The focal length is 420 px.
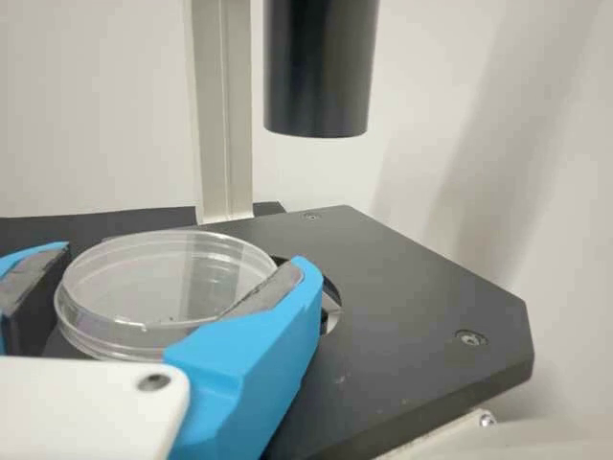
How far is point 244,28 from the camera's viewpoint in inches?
10.53

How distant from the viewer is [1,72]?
542mm

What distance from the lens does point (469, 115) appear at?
0.38 meters

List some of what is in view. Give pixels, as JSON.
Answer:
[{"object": "black microscope stage", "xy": [402, 287]}, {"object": "dark objective tube", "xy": [316, 68]}]

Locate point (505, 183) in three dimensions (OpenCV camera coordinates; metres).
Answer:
(0.170, -0.039, 0.360)

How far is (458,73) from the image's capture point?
0.38m

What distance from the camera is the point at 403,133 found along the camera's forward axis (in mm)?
447

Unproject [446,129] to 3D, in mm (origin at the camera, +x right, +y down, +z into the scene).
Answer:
(134, -95, 403)

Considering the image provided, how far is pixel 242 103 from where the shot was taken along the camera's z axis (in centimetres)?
28.4

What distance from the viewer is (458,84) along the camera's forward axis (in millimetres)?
383

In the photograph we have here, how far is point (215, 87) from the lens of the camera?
0.27 metres

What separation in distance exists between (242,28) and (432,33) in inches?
8.24
